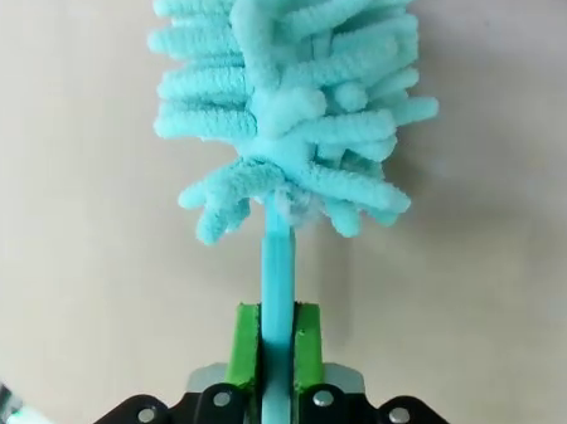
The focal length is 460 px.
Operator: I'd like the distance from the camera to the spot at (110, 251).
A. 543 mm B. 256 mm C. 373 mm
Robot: B
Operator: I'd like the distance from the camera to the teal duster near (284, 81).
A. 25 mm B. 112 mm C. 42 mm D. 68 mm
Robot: B
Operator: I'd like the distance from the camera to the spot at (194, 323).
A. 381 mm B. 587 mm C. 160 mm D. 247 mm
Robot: D
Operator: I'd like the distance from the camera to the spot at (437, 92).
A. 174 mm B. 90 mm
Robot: A
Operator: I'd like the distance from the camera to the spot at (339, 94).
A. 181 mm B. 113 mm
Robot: B
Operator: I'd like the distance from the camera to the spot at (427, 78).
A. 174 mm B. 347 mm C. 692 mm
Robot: A
